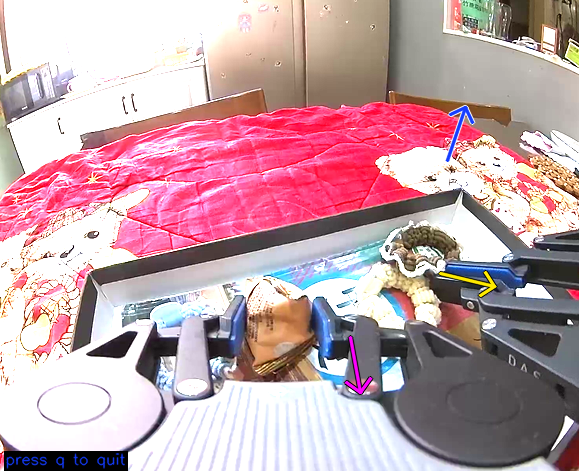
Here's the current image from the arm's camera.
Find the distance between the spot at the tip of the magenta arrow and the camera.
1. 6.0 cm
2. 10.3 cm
1.

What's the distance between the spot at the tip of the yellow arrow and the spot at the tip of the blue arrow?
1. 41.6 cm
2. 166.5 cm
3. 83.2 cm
3.

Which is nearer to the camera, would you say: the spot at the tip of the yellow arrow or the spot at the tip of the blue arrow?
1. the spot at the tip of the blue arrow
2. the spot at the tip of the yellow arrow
2.

